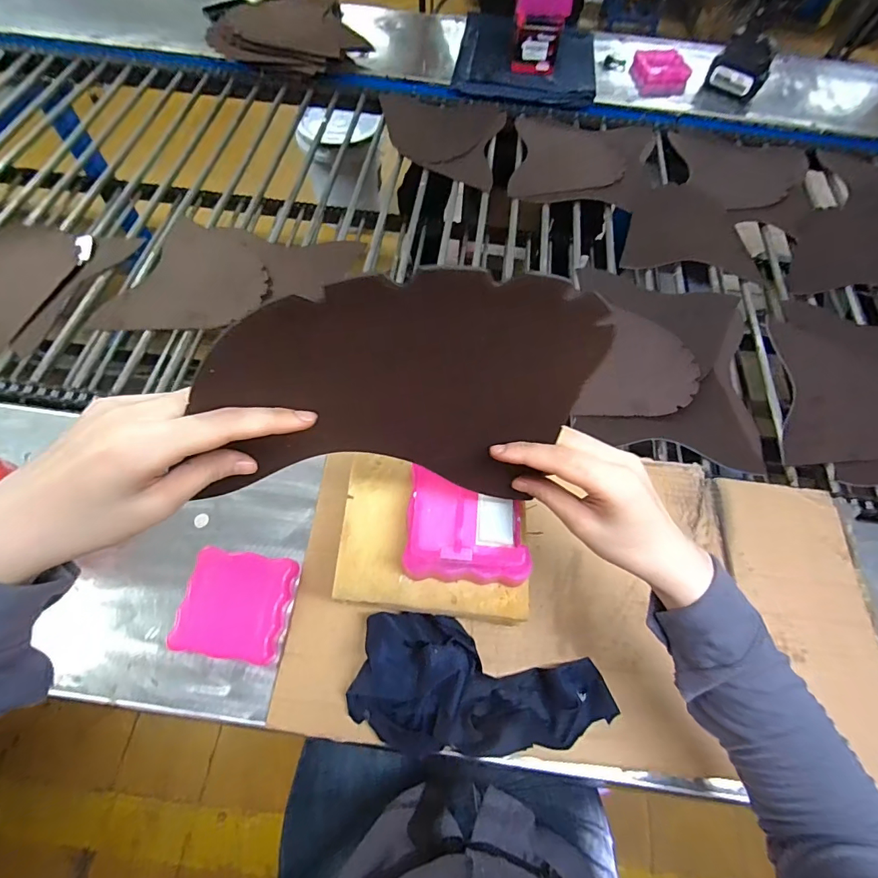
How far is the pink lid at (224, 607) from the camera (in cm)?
47.8
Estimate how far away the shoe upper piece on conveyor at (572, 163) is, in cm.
87.1
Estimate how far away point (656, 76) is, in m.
0.99
